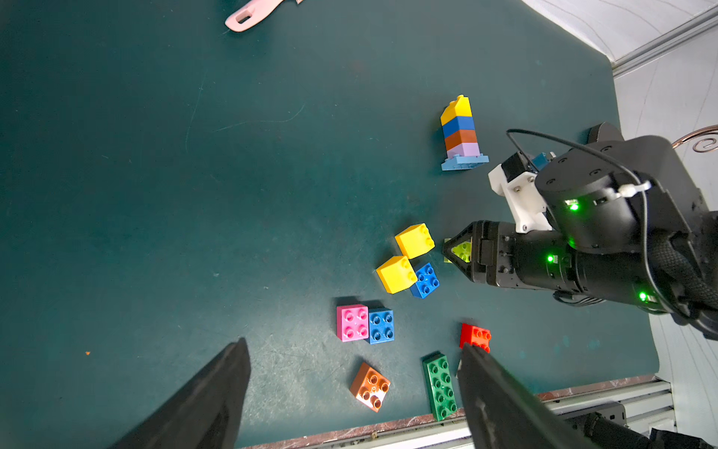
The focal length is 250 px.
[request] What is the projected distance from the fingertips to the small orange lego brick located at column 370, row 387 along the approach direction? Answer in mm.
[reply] Approx. 102 mm.
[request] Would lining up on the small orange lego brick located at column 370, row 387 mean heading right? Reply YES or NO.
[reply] YES.
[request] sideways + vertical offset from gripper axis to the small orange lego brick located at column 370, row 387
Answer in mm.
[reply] 16 mm to the right, then 184 mm down.
